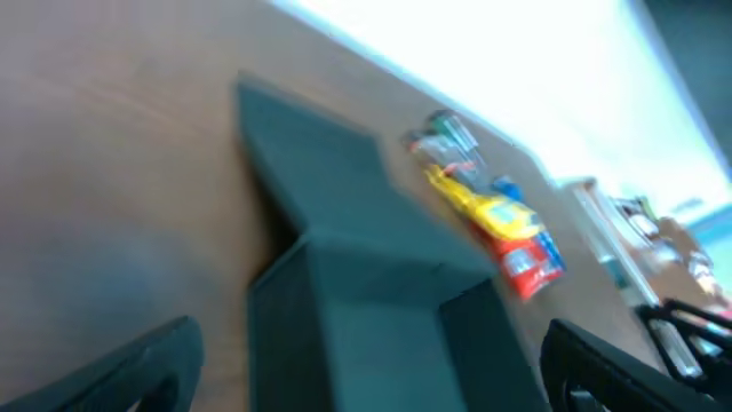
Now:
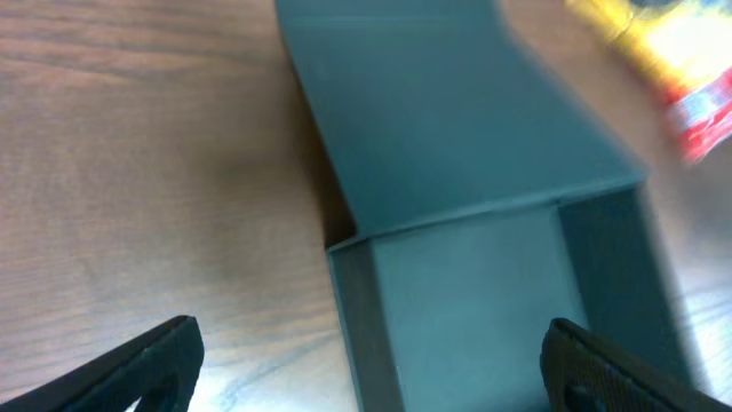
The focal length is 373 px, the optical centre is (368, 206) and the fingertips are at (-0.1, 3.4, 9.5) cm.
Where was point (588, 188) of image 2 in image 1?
[461, 264]
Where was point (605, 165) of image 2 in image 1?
[469, 255]
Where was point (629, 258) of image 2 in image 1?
[497, 337]
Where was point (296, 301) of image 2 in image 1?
[210, 334]
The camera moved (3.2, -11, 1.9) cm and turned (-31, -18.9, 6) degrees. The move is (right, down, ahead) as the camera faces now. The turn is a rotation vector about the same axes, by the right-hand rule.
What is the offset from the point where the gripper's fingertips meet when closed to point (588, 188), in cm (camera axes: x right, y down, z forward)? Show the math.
Same point in image 1: (461, 264)
Lens distortion: small
With the camera's turn undone = (461, 264) rotated by (31, 18.9, -6) degrees = (622, 23)
Parallax in y = 23 - 188 = -165 px
Pixels from centre = 23 - 206 = -183 px
Depth = (focal length × move down - pixels from centre × move ahead) / parallax = (373 × (-11) - (-183) × 1.9) / (-165) = (-4103 - (-347.7)) / (-165) = -3755.3 / (-165) = 22.8 cm
Right of the camera = (x - centre x) × depth / focal length = (588 - 368) × 22.8 / 373 = 13.4 cm
Down from the camera = (y - centre y) × depth / focal length = (188 - 206) × 22.8 / 373 = -1.1 cm
Offset = (right, down, depth) - fingertips = (13.4, -1.1, 22.8) - (-0.1, 3.4, 9.5) = (13.5, -4.5, 13.3) cm
Would closing now pinch that exact spot? no
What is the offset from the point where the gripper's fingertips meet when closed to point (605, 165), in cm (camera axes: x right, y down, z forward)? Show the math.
Same point in image 1: (469, 255)
Lens distortion: small
With the camera's turn undone = (469, 255) rotated by (31, 18.9, -6) degrees = (636, 9)
Parallax in y = 9 - 165 = -156 px
Pixels from centre = 9 - 206 = -197 px
Depth = (focal length × move down - pixels from centre × move ahead) / parallax = (373 × (-11) - (-197) × 1.9) / (-156) = (-4103 - (-374.3)) / (-156) = -3728.7 / (-156) = 23.9 cm
Right of the camera ≈ 15.4 cm
Down from the camera ≈ -2.6 cm
Offset = (right, down, depth) - fingertips = (15.4, -2.6, 23.9) - (-0.1, 3.4, 9.5) = (15.5, -6.0, 14.4) cm
Would closing now pinch that exact spot? no
